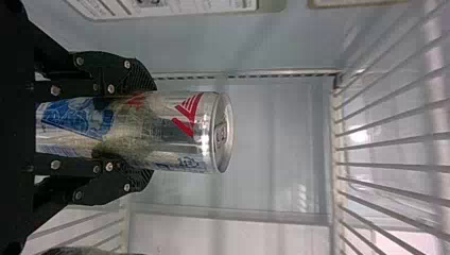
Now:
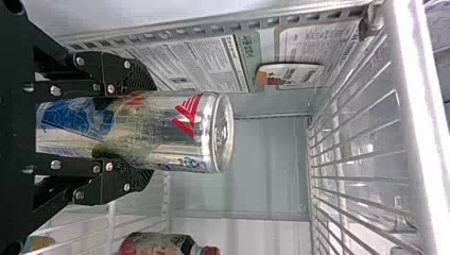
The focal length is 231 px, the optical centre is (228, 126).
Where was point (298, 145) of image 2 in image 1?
[316, 118]
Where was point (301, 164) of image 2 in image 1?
[319, 146]
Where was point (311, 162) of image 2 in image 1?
[336, 142]
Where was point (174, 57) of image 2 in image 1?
out of view
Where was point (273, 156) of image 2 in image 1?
[279, 133]
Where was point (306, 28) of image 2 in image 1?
out of view
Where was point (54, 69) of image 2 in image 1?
on the gripper
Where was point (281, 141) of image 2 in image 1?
[292, 113]
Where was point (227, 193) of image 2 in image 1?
[213, 183]
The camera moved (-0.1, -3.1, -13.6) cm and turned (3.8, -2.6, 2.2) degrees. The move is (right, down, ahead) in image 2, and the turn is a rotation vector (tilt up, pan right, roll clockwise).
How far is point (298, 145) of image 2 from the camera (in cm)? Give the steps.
Same point in image 1: (316, 118)
Lens distortion: small
With the camera's turn undone = (316, 118) rotated by (-3.8, 2.6, -2.2) degrees = (328, 130)
Parallax in x = 328 - 298 = 30 px
Pixels from centre = 328 - 228 = 100 px
Depth = (focal length × move right - pixels from centre × move ahead) / parallax = (231 × (-0.1) - 100 × (-13.6)) / 30 = (-23.1 - (-1360)) / 30 = 1336.9 / 30 = 44.6 cm
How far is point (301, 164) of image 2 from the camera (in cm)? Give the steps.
Same point in image 1: (319, 146)
Lens distortion: small
With the camera's turn undone = (319, 146) rotated by (-3.8, 2.6, -2.2) degrees = (333, 158)
Parallax in x = 333 - 301 = 32 px
Pixels from centre = 333 - 228 = 105 px
Depth = (focal length × move right - pixels from centre × move ahead) / parallax = (231 × (-0.1) - 105 × (-13.6)) / 32 = (-23.1 - (-1428)) / 32 = 1404.9 / 32 = 43.9 cm
